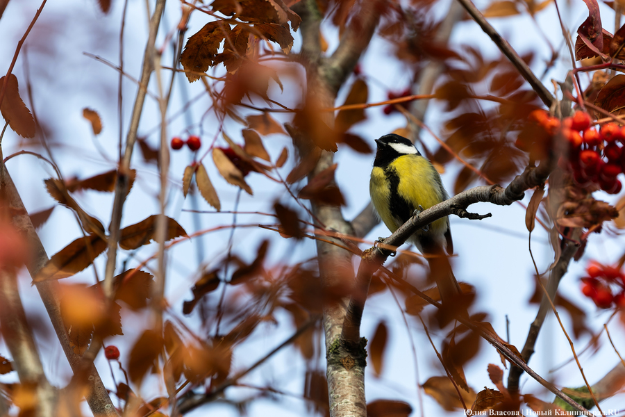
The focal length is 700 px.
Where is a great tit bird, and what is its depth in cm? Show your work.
Location: (410, 196)
Endpoints: (384, 136), (455, 297)
Apparent size = sqrt((455 - 384)^2 + (297 - 136)^2) = 176 px
Real size: about 12.5 cm
Depth = focal length * real size / apparent size = 700 * 12.5 / 176 = 49.7 cm
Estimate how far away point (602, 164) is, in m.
0.30
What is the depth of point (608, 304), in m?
0.37
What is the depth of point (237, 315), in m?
0.29
